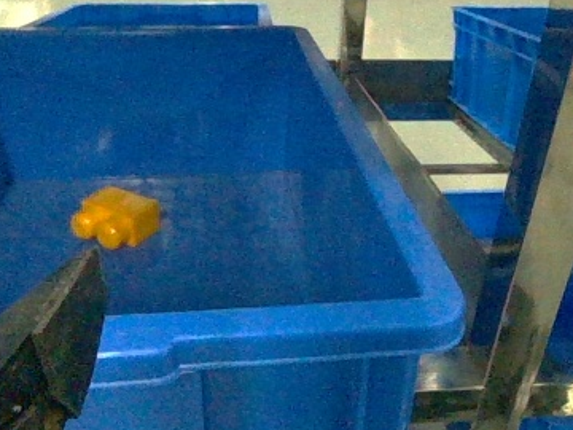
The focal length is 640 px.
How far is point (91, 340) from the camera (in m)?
0.09
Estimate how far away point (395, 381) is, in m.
0.26
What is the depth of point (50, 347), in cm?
7.9
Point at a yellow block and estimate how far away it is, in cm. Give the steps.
Position in the image: (115, 215)
Opposite edges: (81, 204), (154, 233)
Size in pixels = √((154 - 81)² + (233 - 204)²) = 79 px
True size ≈ 7.2 cm
Distance from the camera = focal length × true size / size in pixels = 640 × 7.2 / 79 = 58.3 cm
